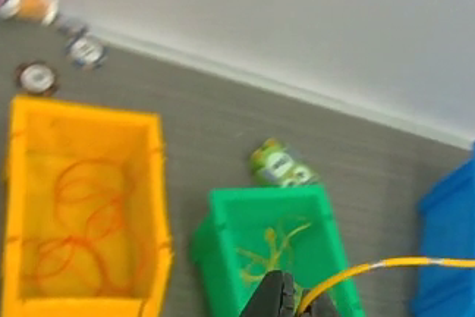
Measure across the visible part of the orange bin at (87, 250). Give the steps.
Physical size ≈ 12.0 cm
Opposite edges: (8, 214), (167, 221)
Size in pixels = √((167 - 8)² + (221 - 214)²) = 159 px
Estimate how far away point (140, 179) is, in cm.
55.9
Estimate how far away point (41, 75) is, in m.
0.608
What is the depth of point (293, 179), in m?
0.684
